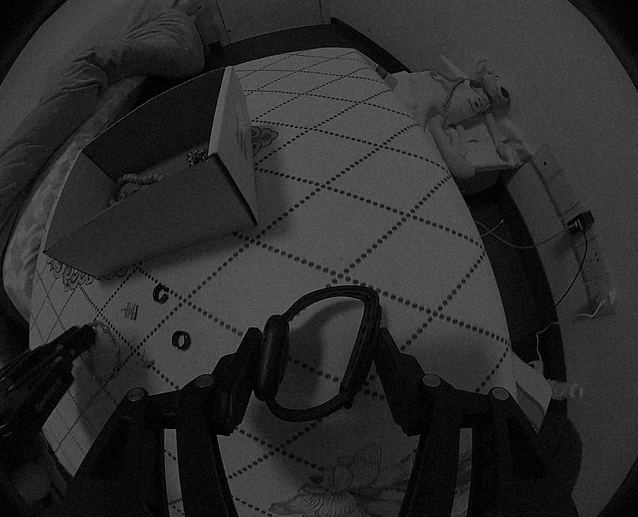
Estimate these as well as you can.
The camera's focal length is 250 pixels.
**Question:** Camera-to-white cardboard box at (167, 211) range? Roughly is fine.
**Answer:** 12 cm from the camera.

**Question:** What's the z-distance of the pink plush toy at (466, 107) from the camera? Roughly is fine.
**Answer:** 45 cm from the camera.

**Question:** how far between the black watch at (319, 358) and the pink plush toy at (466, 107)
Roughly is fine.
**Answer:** Around 70 cm, point to point.

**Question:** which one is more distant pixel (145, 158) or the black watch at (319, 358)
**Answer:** Pixel (145, 158), I'd say.

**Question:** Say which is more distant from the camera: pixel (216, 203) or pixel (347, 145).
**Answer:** Pixel (347, 145) is further away.

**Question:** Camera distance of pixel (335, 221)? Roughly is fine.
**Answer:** 16 cm from the camera.

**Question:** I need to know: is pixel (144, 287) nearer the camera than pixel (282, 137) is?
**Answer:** Yep.

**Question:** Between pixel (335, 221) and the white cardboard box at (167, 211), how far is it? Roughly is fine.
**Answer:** About 11 cm, straight-line.

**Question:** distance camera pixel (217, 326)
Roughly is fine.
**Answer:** I'd estimate 15 cm.

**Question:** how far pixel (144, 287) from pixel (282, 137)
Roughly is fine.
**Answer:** Just about 17 cm.

